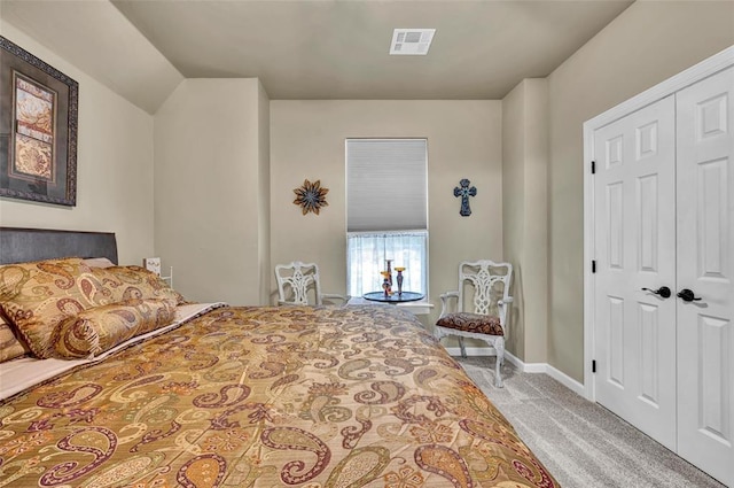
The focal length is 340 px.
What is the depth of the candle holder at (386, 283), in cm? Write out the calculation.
Opposite edges: (385, 270), (388, 297)
Actual size ≈ 28.2 cm
Apparent size = √((388 − 385)² + (297 − 270)²) = 27 px
Distance from the camera = focal length × actual size / apparent size = 340 × 28.2 / 27 = 355.1 cm
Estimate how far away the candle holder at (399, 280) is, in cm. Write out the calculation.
Opposite edges: (400, 266), (400, 299)
Actual size ≈ 34.7 cm
Apparent size = 299 − 266 = 33 px
Distance from the camera = focal length × actual size / apparent size = 340 × 34.7 / 33 = 357.5 cm
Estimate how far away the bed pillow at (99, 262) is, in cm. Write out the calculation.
Opposite edges: (85, 263), (111, 261)
Actual size ≈ 17.9 cm
Apparent size = √((111 − 85)² + (263 − 261)²) = 26 px
Distance from the camera = focal length × actual size / apparent size = 340 × 17.9 / 26 = 234.1 cm
